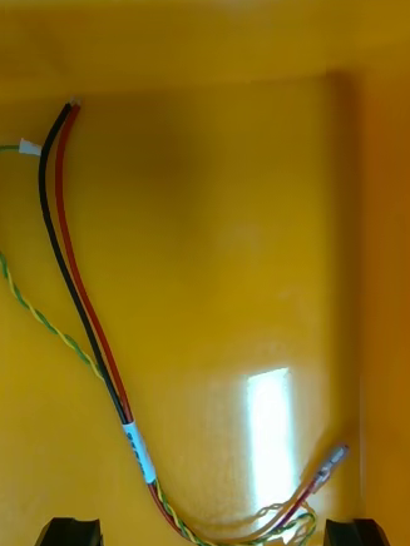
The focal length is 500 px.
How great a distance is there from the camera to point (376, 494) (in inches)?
6.67

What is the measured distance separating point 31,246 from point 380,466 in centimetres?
13.5

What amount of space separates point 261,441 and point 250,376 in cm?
2.5

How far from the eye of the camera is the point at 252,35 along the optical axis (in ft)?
0.348

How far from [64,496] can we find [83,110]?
125mm

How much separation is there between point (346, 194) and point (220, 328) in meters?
0.058

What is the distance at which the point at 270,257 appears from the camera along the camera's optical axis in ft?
0.512

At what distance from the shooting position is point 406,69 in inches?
4.89

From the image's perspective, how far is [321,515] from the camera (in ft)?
0.584

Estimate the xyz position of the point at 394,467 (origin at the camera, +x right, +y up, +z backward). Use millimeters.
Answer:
(61, -63, -155)

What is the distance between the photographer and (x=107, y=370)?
6.16 inches

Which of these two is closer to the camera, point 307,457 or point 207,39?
point 207,39

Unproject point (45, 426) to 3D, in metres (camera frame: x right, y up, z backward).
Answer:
(-0.052, -0.050, -0.159)

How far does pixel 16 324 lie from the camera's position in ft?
0.498

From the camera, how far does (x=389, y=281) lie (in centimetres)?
14.7

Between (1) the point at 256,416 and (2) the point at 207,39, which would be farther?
(1) the point at 256,416

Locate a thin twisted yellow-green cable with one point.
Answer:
[4,264]

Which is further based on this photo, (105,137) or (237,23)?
(105,137)
